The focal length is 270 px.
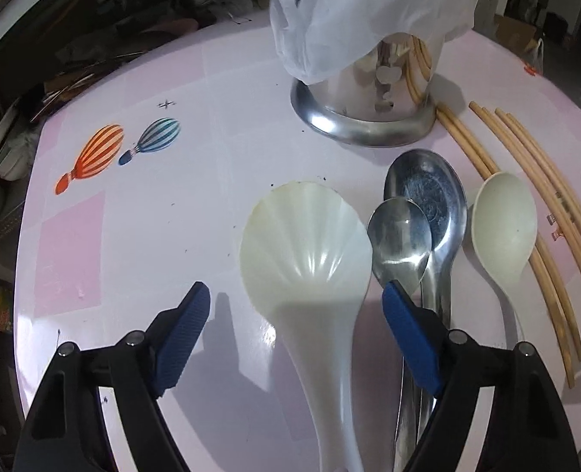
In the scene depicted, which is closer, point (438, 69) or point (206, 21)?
point (438, 69)

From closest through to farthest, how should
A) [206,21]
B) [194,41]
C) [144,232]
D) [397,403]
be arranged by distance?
[397,403] < [144,232] < [194,41] < [206,21]

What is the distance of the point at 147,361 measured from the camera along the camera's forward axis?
0.067 metres

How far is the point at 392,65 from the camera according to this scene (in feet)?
0.386

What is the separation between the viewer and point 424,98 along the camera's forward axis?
0.526 ft

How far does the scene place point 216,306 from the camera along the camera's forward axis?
0.134 meters

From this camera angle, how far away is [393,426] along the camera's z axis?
9.9cm

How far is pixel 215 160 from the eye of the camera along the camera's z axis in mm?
174

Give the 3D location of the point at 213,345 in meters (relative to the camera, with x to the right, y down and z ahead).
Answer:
(-0.040, 0.057, 0.126)

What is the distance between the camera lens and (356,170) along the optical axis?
6.28 inches

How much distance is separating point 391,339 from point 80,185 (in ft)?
0.879

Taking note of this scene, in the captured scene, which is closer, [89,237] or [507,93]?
[89,237]

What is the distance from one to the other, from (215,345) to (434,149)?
18.7 cm

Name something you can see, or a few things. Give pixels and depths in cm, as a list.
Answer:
- steel holder [365,115]: 15.5 cm
- pink worktop [218,150]: 17.8 cm
- white scalloped rice scoop [309,253]: 13.4 cm

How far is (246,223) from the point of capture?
14.5cm

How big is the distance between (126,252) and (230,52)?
22.5 cm

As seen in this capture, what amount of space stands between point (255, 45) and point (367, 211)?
222 millimetres

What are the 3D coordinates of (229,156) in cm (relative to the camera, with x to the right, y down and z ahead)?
(-4.2, -5.5, 17.4)
